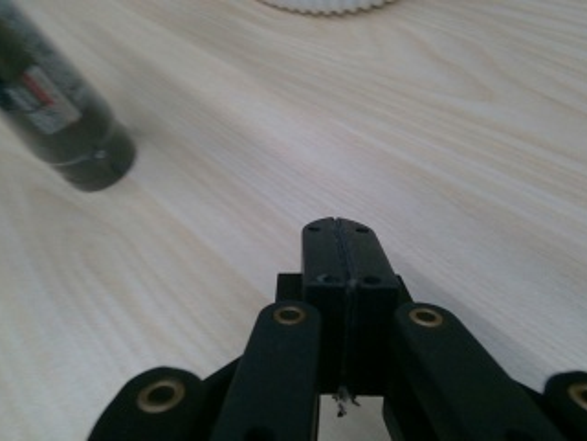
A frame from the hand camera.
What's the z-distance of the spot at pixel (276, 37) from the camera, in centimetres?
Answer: Approximately 22.3 centimetres.
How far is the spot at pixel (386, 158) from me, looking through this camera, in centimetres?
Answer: 16.9 centimetres or so.
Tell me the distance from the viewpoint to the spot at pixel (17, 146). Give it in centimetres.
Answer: Around 21.3 centimetres.
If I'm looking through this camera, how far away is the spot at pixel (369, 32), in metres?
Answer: Estimated at 0.212 metres.
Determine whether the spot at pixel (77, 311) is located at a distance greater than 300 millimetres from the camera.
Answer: No
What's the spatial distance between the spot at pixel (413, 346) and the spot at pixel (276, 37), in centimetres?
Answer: Just about 20.3 centimetres.
